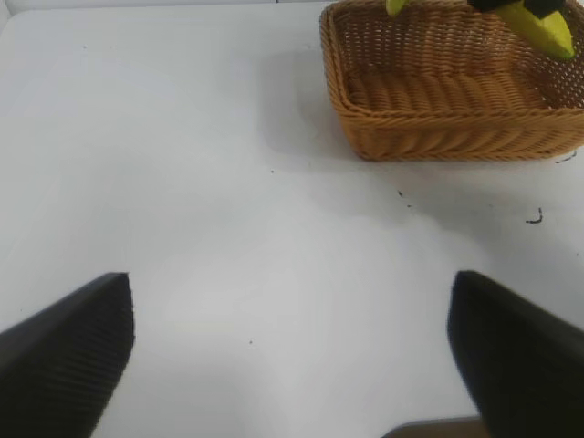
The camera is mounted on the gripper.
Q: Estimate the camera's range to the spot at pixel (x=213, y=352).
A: 36.5 cm
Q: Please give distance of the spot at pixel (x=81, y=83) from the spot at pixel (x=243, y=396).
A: 42.6 cm
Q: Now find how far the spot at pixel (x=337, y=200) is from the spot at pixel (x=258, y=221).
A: 8.0 cm
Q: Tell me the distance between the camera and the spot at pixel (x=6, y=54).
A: 60.4 cm
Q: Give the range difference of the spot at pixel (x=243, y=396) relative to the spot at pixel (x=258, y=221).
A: -10.0 cm
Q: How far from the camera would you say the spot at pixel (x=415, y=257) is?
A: 42.4 cm
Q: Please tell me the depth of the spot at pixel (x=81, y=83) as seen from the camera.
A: 57.1 cm
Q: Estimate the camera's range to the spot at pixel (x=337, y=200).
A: 46.4 cm
